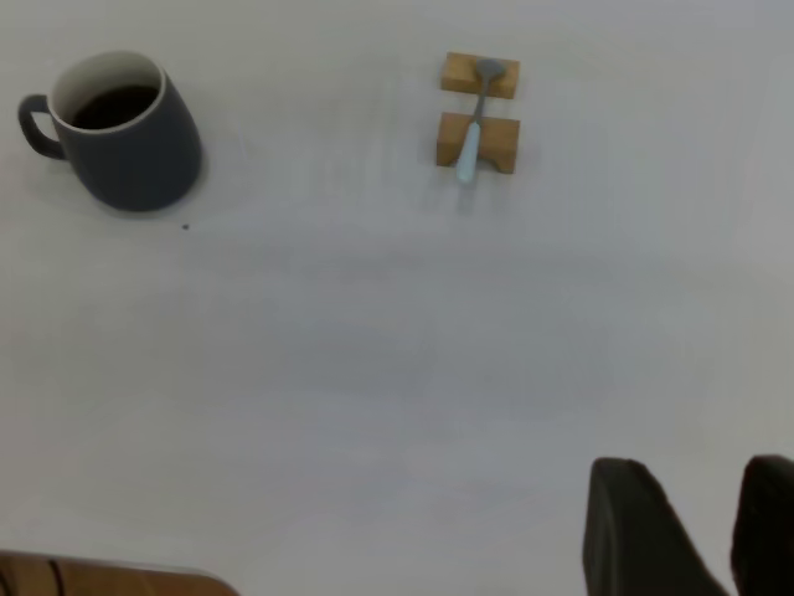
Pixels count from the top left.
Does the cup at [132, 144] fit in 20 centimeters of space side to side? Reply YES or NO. YES
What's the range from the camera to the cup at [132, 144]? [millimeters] about 513 millimeters
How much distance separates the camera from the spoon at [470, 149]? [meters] about 0.560 meters
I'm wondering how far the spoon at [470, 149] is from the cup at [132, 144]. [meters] about 0.239 meters
